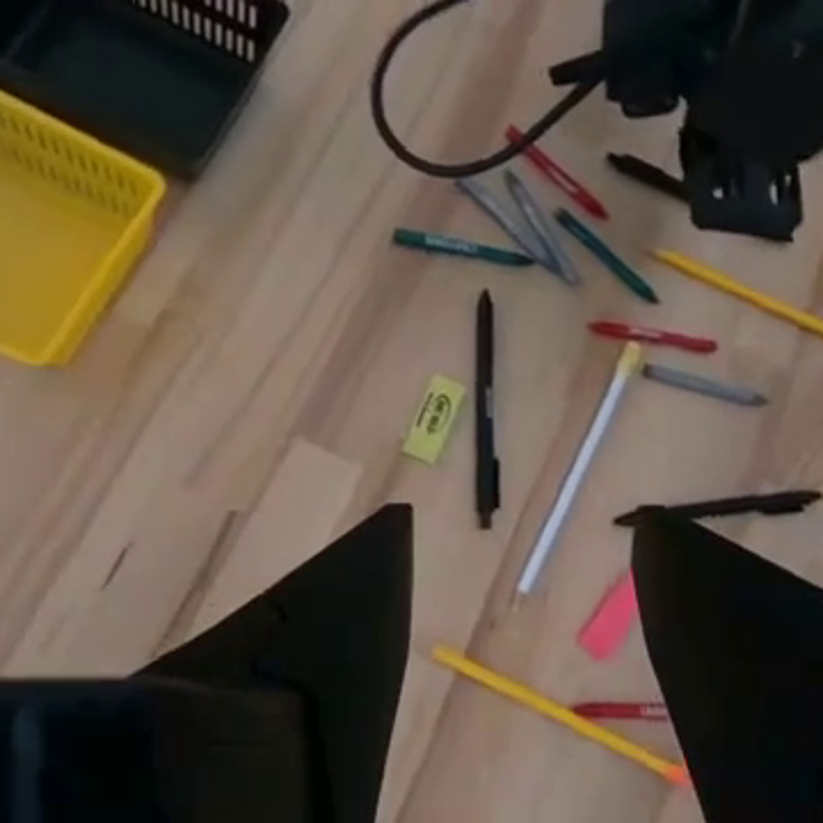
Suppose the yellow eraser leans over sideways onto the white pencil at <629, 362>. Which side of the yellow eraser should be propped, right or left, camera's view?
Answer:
right
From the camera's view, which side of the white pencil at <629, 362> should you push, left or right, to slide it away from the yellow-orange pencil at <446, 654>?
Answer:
left
